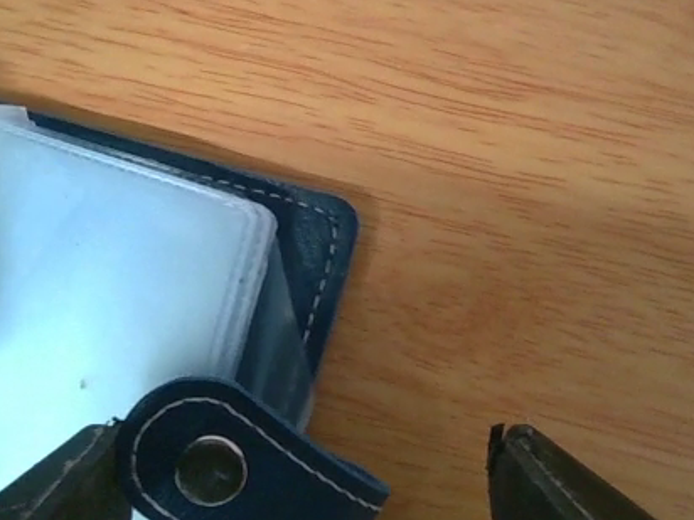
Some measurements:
Q1. If the robot moves its gripper to the left, does the gripper head toward the metal snap?
A1. Yes.

Q2. Is the card holder near x=304, y=228 positioned more than 50 millimeters off the gripper's forward line of sight?
A2. No.

Q3. On screen, must the metal snap move down or up to reach the card holder near x=304, y=228?
A3. up

Q4. With a forward move of 60 millimeters, do the fingertips end up beyond where they'd be level with the card holder near x=304, y=228?
A4. Yes.

